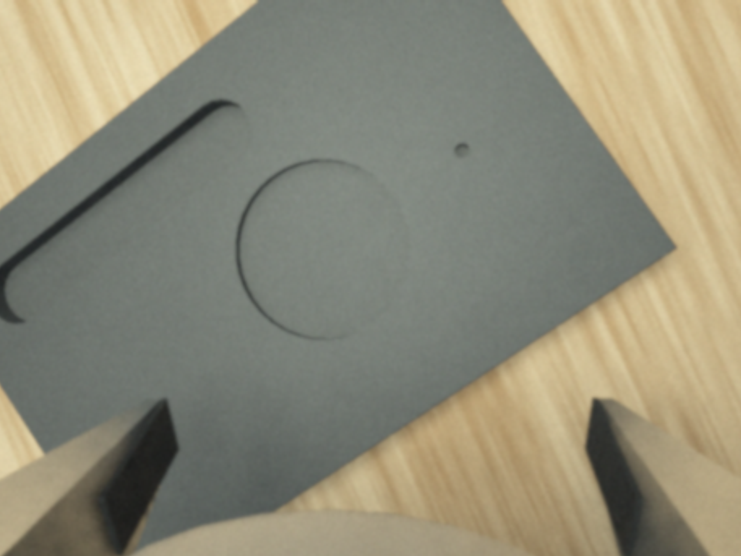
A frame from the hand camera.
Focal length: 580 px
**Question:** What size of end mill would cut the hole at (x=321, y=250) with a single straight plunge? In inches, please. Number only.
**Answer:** 2.0

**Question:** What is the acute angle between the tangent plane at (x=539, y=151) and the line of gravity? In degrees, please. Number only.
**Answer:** 90

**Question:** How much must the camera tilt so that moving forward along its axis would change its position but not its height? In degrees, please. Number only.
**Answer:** 79

